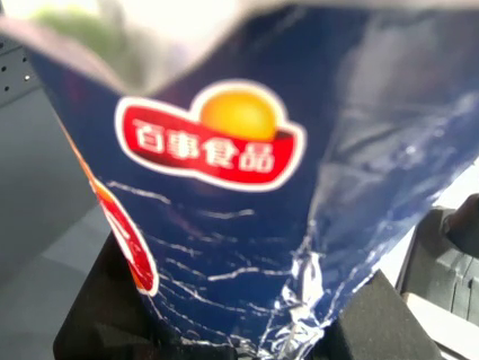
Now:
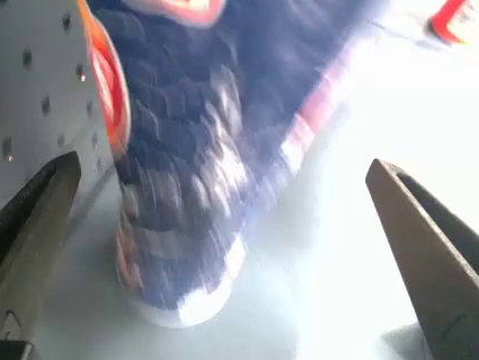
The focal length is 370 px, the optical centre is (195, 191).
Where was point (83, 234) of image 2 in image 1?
[23, 104]
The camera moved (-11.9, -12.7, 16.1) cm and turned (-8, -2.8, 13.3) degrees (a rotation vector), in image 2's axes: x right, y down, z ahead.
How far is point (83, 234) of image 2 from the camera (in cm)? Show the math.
In image 1: (23, 104)
Lens distortion: small
With the camera's turn undone = (23, 104) rotated by (8, 2.8, -13.3) degrees = (17, 92)
Disparity in y = 92 − 234 = -142 px
Pixels from centre = 92 − 191 = -99 px
Depth = (focal length × move down − pixels from centre × move ahead) / disparity = (370 × (-12.7) − (-99) × 16.1) / (-142) = (-4699 − (-1593.9)) / (-142) = -3105.1 / (-142) = 21.9 cm
